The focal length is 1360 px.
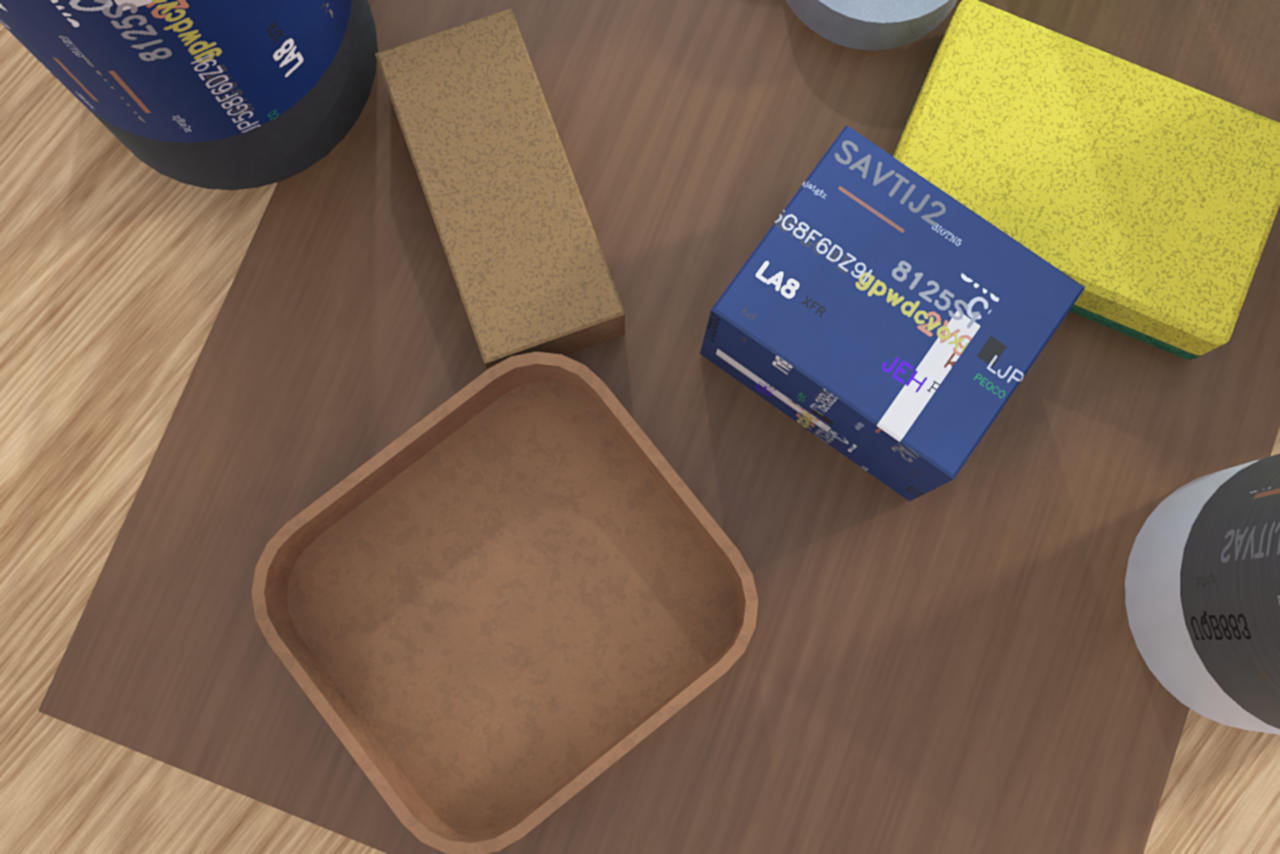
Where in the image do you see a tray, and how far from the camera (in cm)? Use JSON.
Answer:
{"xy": [504, 602], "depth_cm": 39.2}

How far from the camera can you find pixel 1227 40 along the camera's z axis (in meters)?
0.42

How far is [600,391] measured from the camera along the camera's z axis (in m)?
0.38

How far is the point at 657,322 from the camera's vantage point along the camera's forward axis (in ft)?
1.34

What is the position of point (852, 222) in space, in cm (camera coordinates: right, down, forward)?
(5.5, -5.3, 35.6)

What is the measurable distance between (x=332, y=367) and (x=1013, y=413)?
0.666 ft

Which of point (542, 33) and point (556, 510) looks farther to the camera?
point (542, 33)

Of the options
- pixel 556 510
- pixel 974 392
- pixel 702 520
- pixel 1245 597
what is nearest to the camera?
pixel 1245 597

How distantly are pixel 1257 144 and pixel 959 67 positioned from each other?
3.49 inches

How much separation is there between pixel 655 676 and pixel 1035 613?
0.11 m

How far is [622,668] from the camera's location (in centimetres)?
38.9

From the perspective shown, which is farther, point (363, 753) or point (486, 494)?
point (486, 494)

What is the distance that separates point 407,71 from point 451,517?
129 mm

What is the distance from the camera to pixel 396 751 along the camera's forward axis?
0.39 m

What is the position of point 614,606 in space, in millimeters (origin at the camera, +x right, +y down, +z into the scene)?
(-7, 52, 392)

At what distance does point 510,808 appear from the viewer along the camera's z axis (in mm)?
383

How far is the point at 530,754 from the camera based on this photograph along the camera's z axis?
0.39m

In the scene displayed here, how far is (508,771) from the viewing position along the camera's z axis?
0.38m
